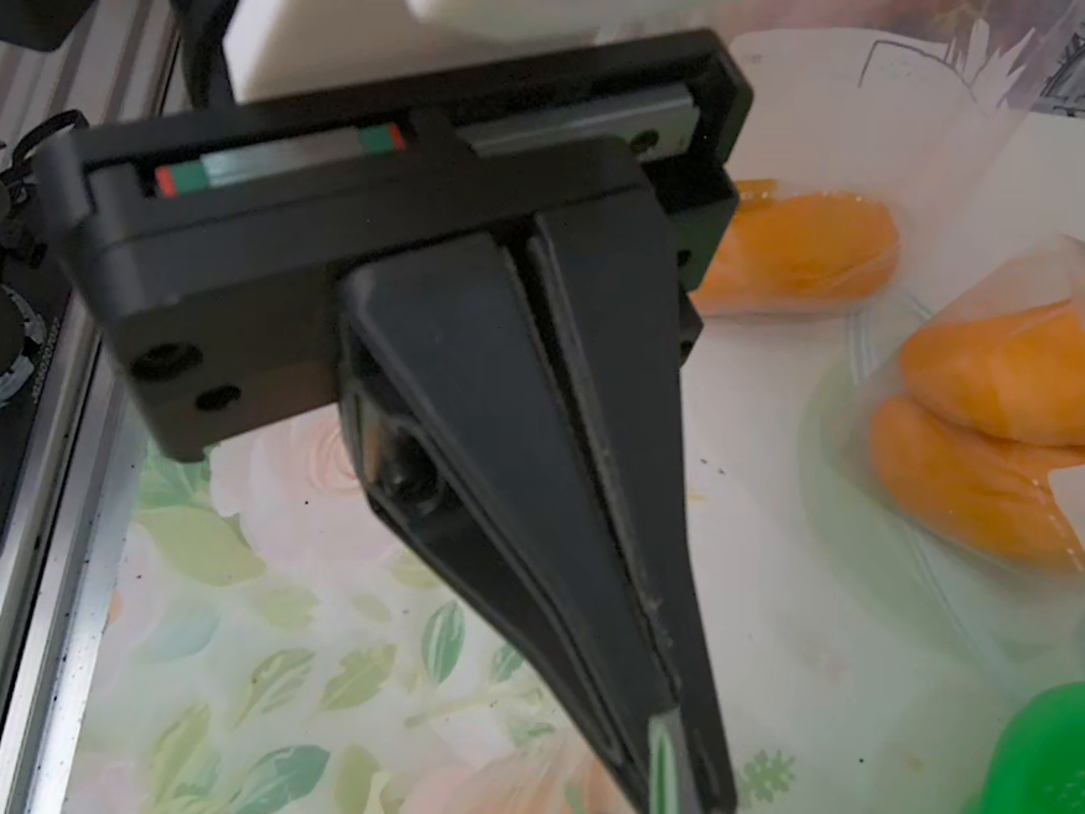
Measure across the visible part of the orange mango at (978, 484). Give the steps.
Actual span ≈ 5.6 cm
Edge pixels: (962, 544), (992, 439)
Apparent span = √((992 - 962)² + (544 - 439)²) = 109 px
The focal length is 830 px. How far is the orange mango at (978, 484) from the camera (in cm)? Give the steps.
Distance = focal length × actual span / apparent span = 830 × 5.6 / 109 = 42.6 cm
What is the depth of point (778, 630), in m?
0.433
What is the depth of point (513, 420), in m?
0.107
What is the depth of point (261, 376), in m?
0.117
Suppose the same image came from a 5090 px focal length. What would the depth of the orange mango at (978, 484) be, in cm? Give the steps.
Distance = focal length × actual span / apparent span = 5090 × 5.6 / 109 = 261.5 cm
